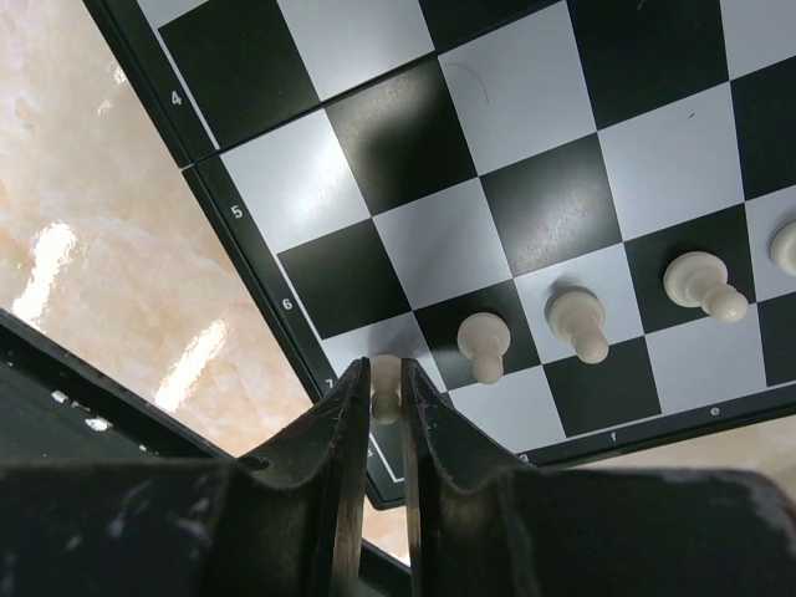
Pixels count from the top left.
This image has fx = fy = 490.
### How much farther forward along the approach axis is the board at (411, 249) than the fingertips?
Roughly 2.2 centimeters

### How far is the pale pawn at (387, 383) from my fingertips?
Roughly 0.5 centimeters

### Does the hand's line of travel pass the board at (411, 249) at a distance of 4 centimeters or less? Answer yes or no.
Yes

